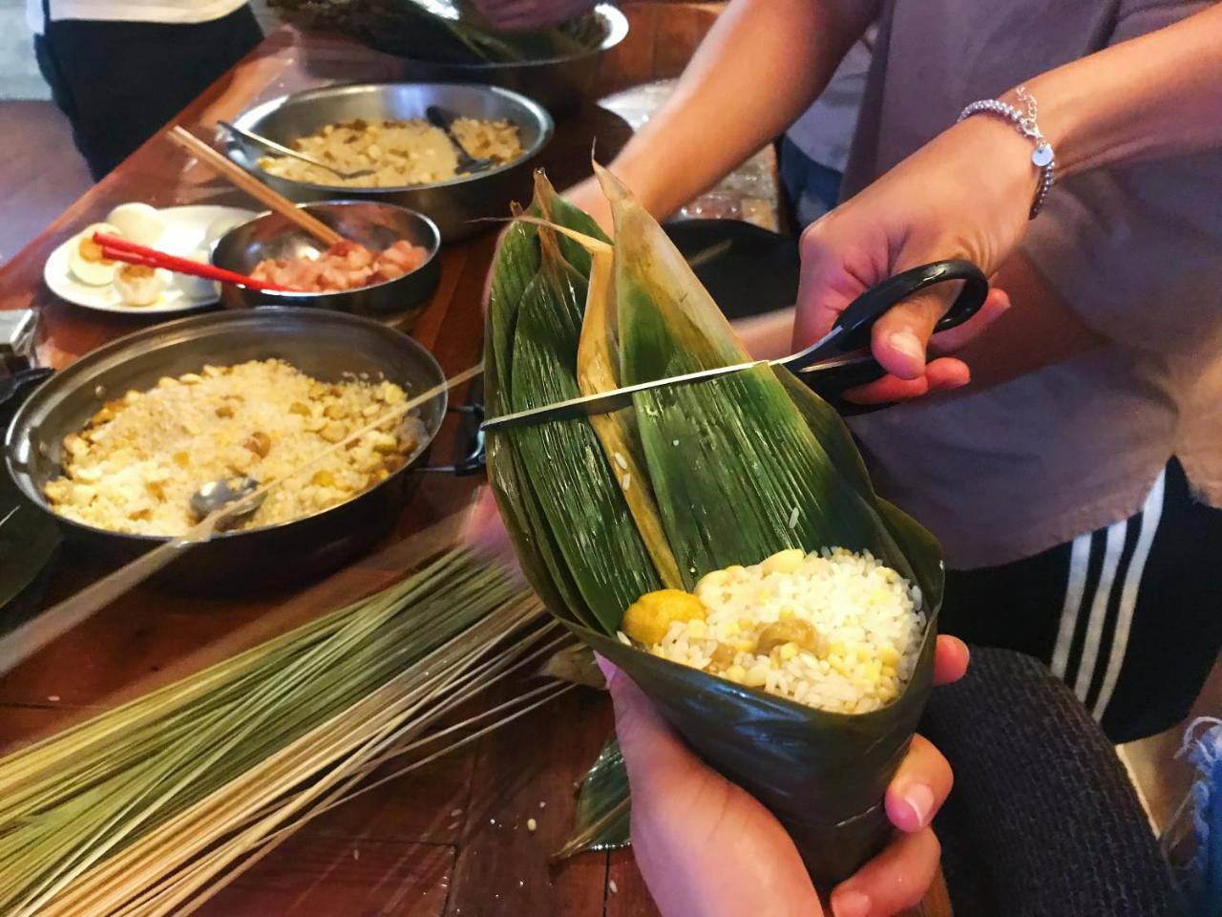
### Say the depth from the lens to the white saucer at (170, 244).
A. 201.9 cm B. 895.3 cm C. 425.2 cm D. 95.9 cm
D

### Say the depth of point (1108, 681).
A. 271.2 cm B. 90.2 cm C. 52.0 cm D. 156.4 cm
B

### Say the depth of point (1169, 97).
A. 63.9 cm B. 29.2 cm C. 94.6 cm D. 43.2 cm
A

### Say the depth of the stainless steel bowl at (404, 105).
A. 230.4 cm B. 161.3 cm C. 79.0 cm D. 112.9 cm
D

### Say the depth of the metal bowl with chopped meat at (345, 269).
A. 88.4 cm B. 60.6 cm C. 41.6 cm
A

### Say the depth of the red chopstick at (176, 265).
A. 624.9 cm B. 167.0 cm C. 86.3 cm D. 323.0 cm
C

